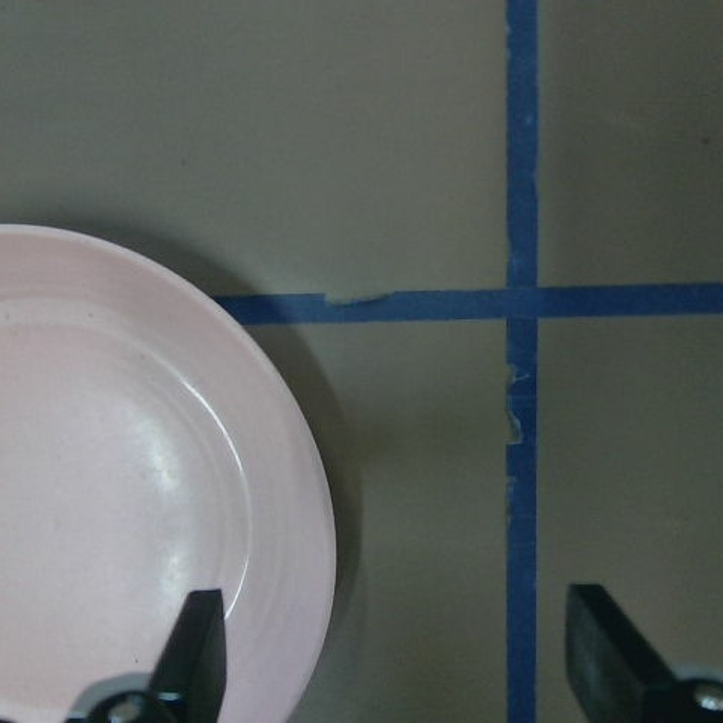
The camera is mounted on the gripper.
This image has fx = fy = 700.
Does the TCP fall short of the plate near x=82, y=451 after 20 centimetres along its heading? (Y/N)
=> N
In order to align with the plate, should the arm translate left or right?
=> left
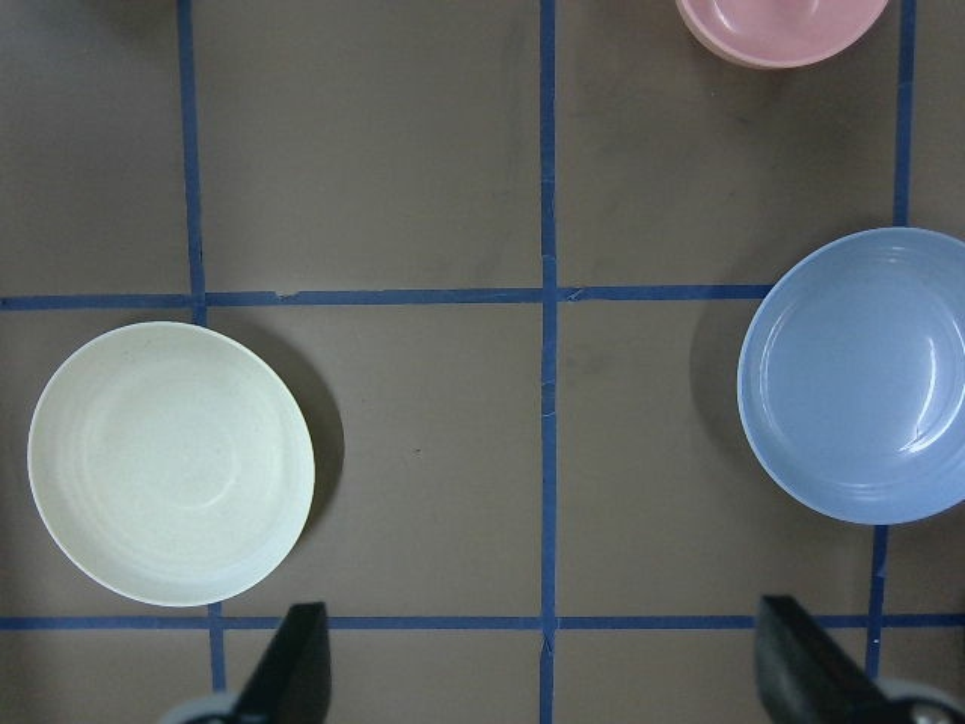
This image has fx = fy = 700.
Does the TCP fall short of the pink plate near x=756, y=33 after 10 centimetres along its heading? (Y/N)
=> Y
In order to align with the pink plate, should the arm translate left or right?
=> right
